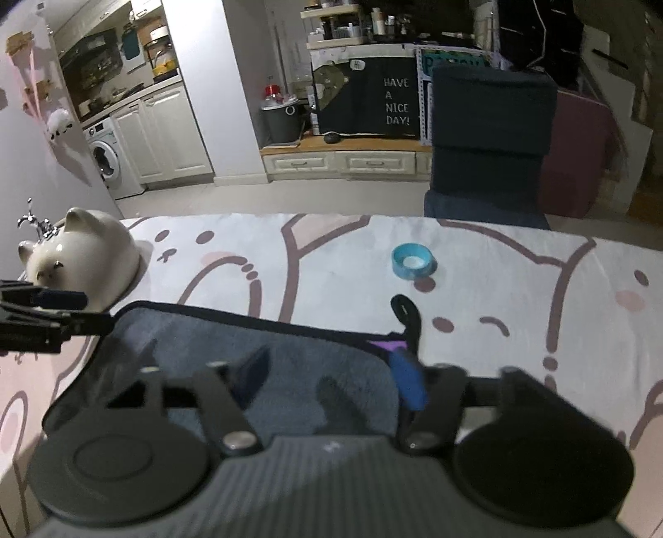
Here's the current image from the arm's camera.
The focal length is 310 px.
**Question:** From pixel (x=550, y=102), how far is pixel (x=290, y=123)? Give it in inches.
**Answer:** Between pixel (x=550, y=102) and pixel (x=290, y=123), the distance is 61.6 in.

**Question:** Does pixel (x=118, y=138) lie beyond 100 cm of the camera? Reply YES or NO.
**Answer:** YES

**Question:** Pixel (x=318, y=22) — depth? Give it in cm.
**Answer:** The camera is separated from pixel (x=318, y=22) by 133.3 cm.

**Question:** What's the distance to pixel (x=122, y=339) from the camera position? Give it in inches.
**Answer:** The range from the camera to pixel (x=122, y=339) is 9.8 in.

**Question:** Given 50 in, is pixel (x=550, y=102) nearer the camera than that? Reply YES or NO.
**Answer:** YES

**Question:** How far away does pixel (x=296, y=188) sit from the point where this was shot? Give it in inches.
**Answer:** In camera coordinates, pixel (x=296, y=188) has a depth of 75.8 in.

